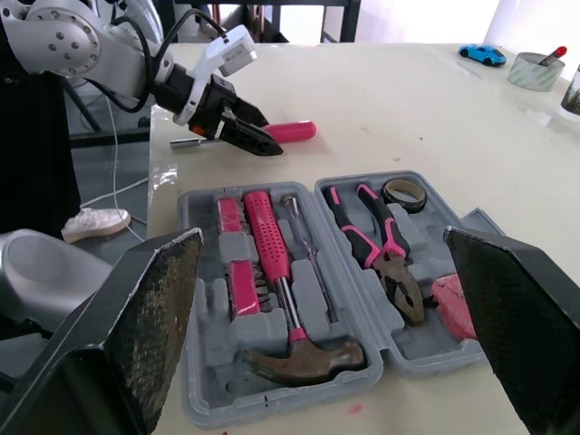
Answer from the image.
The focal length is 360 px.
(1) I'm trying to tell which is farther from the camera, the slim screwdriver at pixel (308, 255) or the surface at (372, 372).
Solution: The slim screwdriver at pixel (308, 255).
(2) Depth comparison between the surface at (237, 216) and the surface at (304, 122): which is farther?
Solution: The surface at (304, 122).
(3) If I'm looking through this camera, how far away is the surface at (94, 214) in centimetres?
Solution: Around 117.7 centimetres.
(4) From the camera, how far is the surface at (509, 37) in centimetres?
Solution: Around 78.4 centimetres.
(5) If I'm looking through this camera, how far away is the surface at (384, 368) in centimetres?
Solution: Around 23.1 centimetres.
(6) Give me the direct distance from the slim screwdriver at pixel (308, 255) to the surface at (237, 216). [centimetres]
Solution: Around 7.3 centimetres.
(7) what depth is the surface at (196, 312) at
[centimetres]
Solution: Around 24.2 centimetres.
